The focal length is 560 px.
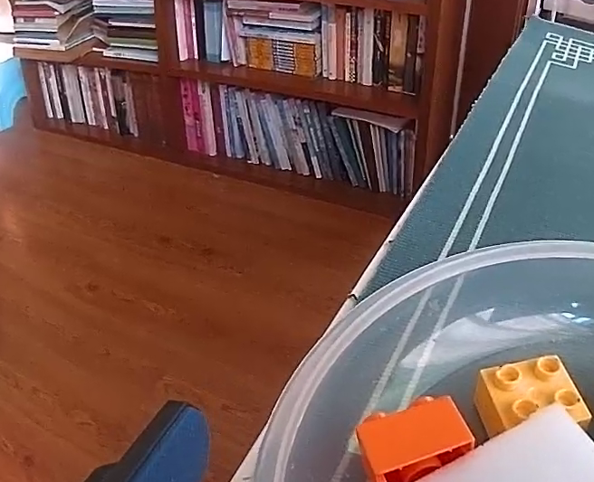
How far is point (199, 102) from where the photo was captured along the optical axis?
161.3 centimetres

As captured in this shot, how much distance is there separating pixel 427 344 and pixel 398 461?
0.064 meters

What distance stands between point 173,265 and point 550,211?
1.181 meters

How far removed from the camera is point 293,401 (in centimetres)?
16.7

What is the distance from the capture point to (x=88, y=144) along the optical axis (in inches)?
75.34

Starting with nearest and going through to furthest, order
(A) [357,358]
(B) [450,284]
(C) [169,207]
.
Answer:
(A) [357,358], (B) [450,284], (C) [169,207]

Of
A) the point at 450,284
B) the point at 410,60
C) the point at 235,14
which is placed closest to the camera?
the point at 450,284

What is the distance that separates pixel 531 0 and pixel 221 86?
873 mm

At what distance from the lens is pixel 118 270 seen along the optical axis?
137.2 cm

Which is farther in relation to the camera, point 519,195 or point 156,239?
point 156,239

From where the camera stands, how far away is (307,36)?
1.344 meters

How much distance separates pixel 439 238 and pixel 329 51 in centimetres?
116.4

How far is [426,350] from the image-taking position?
0.662 feet

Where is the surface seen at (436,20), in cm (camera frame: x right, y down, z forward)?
(28.5, -48.3, 111.4)

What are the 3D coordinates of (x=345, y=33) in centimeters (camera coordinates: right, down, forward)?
(10.1, -50.4, 129.1)

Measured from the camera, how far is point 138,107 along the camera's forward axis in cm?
174.5

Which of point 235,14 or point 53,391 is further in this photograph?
point 235,14

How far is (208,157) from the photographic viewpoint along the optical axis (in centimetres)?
170.8

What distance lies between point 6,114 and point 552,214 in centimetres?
232.0

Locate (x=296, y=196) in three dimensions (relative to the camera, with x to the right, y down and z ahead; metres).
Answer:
(-0.003, -0.123, 1.556)

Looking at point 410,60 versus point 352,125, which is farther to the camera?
point 352,125

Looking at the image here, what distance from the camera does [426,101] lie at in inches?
49.22

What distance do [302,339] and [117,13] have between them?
1.145m
